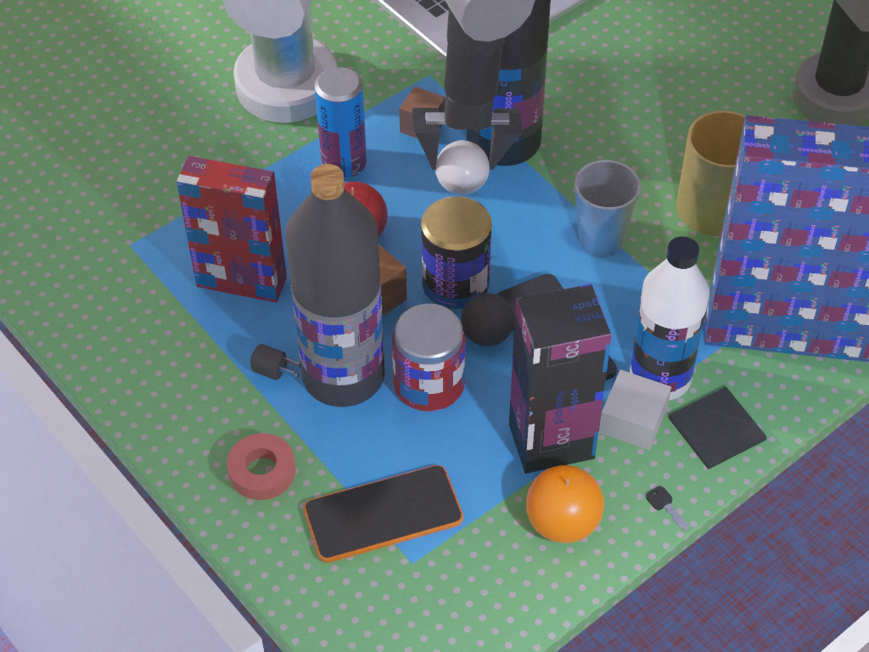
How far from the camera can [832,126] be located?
1.584m

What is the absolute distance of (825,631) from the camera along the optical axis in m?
2.368

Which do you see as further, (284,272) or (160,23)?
(160,23)

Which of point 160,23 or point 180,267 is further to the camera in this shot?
point 160,23

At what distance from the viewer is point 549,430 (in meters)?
1.650

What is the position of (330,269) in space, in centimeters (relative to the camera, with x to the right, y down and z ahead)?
(-9.7, -5.3, 157.1)

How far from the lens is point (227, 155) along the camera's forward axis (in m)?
1.969

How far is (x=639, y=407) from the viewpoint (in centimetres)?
170.7

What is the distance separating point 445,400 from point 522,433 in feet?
0.335

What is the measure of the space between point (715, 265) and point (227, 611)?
0.798 m

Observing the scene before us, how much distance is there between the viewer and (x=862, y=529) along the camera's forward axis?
8.090ft

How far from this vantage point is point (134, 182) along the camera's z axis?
1.945 metres

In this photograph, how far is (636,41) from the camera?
2.081m

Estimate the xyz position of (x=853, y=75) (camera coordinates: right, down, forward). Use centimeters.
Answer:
(48.6, -29.1, 194.7)

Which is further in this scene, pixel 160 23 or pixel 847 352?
pixel 160 23

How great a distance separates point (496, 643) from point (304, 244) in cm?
41.8

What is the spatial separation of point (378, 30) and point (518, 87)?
0.306 meters
